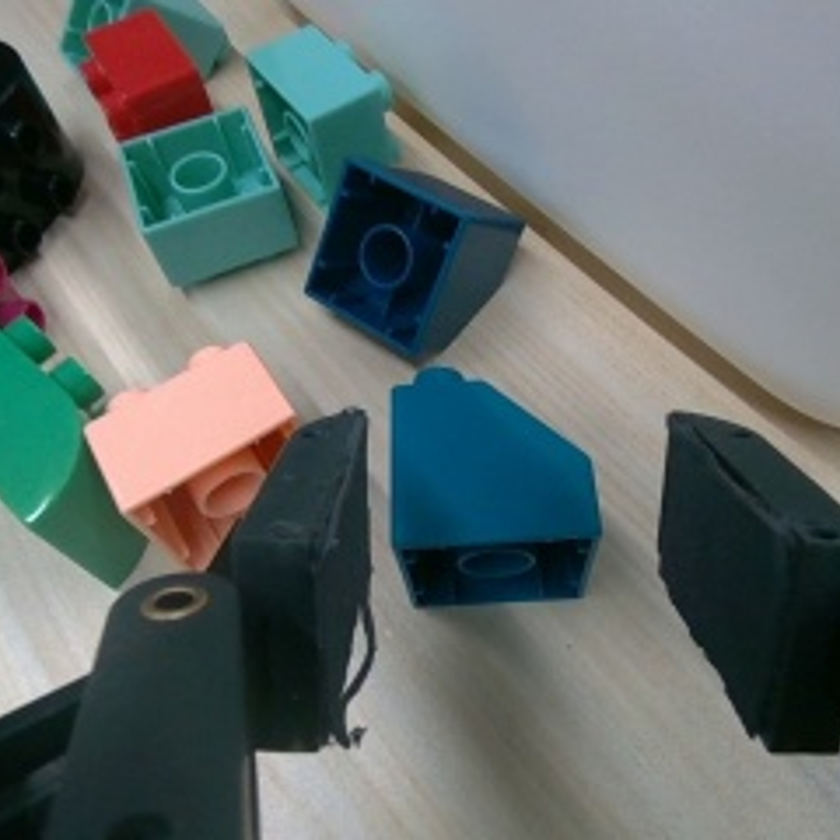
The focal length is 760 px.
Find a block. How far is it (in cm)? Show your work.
Position in the image: (495, 512)
Edges: (393, 486), (593, 486)
Size in pixels = 593 - 393 = 200 px
Physical size ≈ 2.5 cm
Distance from the camera = focal length · physical size / size in pixels = 760 · 2.5 / 200 = 9.5 cm
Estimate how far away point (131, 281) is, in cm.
18.5
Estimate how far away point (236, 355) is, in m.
0.132
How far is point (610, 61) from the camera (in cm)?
12.2
